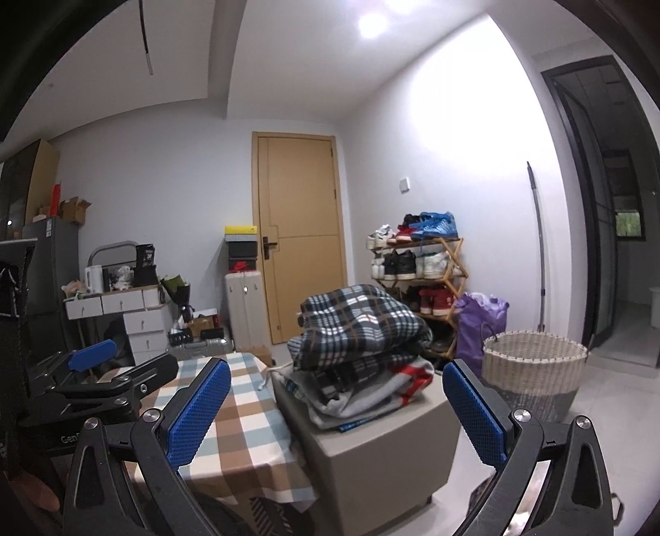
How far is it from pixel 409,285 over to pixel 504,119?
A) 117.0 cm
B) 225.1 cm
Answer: A) 117.0 cm
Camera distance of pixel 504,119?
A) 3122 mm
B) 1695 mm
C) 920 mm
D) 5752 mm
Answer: C) 920 mm
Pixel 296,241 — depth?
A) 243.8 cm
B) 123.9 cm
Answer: A) 243.8 cm
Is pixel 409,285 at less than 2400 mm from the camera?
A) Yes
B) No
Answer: A) Yes
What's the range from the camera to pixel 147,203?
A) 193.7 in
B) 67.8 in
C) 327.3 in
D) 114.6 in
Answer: B) 67.8 in
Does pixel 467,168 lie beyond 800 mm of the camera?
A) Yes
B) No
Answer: A) Yes
